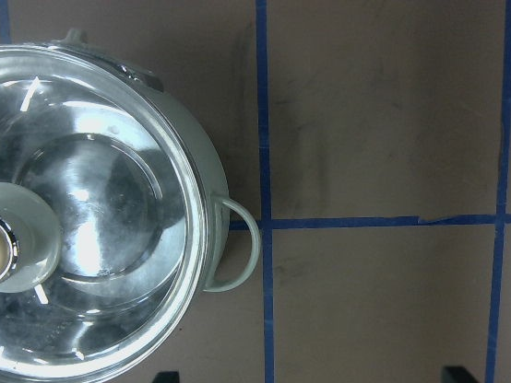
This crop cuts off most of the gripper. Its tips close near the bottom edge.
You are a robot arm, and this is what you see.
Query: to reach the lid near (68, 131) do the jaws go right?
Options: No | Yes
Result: No
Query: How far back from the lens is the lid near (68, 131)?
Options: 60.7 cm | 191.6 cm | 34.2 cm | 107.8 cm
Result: 34.2 cm
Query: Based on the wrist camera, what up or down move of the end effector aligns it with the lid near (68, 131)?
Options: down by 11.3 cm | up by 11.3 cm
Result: up by 11.3 cm
